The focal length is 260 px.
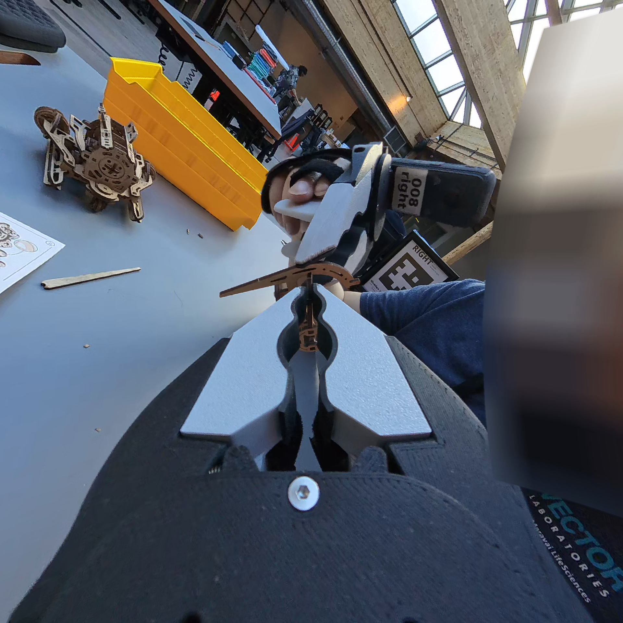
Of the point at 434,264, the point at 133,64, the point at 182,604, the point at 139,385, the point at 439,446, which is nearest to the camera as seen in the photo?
the point at 182,604

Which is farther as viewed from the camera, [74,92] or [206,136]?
[206,136]

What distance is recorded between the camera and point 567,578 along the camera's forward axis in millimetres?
221

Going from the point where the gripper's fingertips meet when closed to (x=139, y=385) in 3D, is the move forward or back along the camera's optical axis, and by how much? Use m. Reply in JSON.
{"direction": "forward", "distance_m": 0.088}

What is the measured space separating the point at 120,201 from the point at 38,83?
8.96 inches

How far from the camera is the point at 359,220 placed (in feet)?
0.740

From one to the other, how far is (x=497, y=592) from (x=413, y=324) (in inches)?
17.13

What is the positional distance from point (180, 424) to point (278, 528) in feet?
0.118

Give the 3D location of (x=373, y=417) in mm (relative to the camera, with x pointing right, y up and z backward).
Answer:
(16, -28, -68)

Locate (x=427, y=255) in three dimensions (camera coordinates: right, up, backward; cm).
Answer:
(43.5, 20.9, -98.0)

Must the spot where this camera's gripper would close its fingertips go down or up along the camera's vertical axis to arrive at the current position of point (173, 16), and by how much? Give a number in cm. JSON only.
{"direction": "up", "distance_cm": 136.9}

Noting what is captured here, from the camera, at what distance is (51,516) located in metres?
0.160

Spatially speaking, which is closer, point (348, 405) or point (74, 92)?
point (348, 405)

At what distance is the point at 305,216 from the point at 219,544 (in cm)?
16.2

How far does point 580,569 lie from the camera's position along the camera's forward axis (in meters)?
0.220

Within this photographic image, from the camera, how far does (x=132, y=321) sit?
0.273 meters

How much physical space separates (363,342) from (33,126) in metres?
0.502

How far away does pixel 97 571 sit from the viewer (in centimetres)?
4.1

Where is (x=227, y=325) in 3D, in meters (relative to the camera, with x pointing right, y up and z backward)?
(-0.120, -0.020, -0.374)

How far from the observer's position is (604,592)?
8.13 inches

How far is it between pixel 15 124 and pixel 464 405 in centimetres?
52.4

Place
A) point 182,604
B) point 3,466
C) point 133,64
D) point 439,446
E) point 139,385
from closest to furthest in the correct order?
point 182,604 < point 439,446 < point 3,466 < point 139,385 < point 133,64

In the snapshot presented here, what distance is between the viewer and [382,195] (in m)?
0.230

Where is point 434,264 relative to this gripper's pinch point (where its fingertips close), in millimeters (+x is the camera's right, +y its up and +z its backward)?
(458, 159, -816)

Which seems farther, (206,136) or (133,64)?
(206,136)

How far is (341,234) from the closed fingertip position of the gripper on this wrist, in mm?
38

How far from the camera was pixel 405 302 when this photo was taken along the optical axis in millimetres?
485
